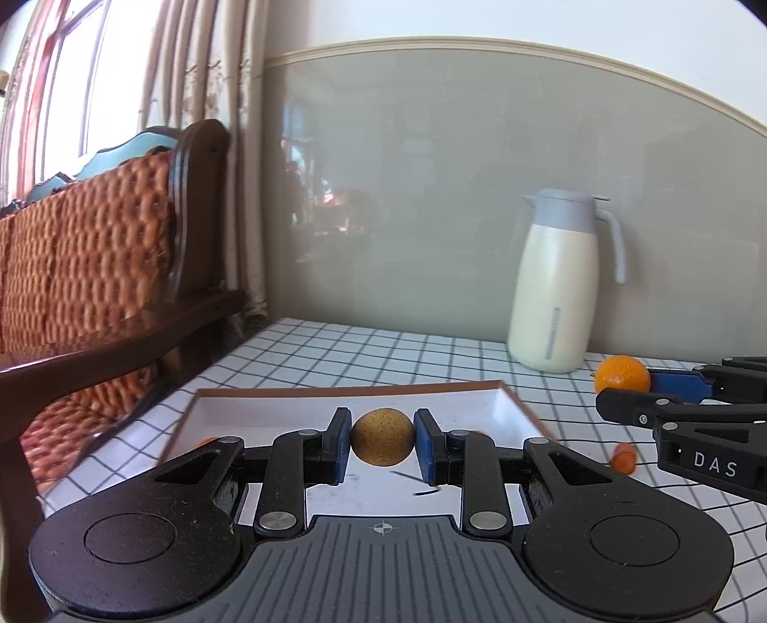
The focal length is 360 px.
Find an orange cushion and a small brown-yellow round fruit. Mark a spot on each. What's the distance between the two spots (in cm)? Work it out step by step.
Orange cushion: pixel (87, 269), depth ~ 57.2 cm
Small brown-yellow round fruit: pixel (382, 436), depth ~ 12.7 cm
Difference across the image ~ 66.7 cm
Depth difference = 57.2 - 12.7 = 44.5 cm
Distance = sqrt(difference across the image**2 + depth difference**2) = sqrt(66.7**2 + 44.5**2) = 80.2 cm
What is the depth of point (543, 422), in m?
0.392
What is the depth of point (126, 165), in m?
0.541
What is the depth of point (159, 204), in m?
0.525
